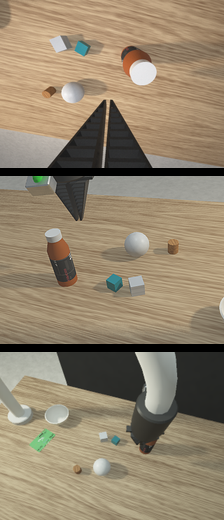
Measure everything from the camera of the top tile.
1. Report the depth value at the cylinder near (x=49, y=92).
24.9 cm
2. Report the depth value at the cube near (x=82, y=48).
19.3 cm
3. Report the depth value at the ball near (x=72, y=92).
21.4 cm
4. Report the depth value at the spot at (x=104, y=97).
27.9 cm
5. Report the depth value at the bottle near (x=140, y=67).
10.4 cm
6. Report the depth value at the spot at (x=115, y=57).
22.1 cm
